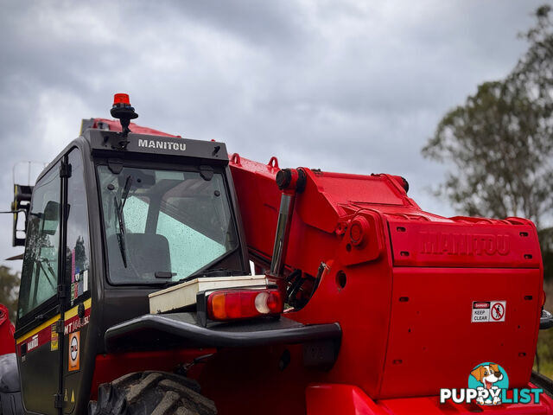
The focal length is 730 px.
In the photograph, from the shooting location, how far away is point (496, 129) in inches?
1163

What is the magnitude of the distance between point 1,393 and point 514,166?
86.9 feet

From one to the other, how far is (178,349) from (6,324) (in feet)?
9.72

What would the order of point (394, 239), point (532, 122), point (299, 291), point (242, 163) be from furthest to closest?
point (532, 122) > point (242, 163) > point (299, 291) > point (394, 239)

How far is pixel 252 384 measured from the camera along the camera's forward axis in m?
4.20

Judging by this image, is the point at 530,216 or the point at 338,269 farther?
the point at 530,216

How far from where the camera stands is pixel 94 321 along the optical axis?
4059 mm

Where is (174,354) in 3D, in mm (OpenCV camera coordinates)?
(-602, 866, 4312)

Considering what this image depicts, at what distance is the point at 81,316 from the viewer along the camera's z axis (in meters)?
4.23

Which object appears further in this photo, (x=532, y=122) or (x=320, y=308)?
(x=532, y=122)

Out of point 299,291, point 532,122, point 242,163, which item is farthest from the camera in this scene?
point 532,122

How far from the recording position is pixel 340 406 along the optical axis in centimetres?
337

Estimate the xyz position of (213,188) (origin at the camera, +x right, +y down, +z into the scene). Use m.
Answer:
(-0.41, -0.13, 4.83)

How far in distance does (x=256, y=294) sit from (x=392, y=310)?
674mm

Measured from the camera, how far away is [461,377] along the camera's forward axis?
11.3 feet

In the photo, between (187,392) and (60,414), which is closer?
(187,392)

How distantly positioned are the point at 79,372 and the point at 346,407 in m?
1.68

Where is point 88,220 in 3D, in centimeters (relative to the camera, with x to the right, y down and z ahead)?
(-109, 8, 425)

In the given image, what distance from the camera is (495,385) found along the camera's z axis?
3.51 m

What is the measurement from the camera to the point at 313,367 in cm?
367

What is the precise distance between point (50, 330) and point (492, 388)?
2767mm

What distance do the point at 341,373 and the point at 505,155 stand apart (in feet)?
90.7

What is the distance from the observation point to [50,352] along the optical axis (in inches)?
185
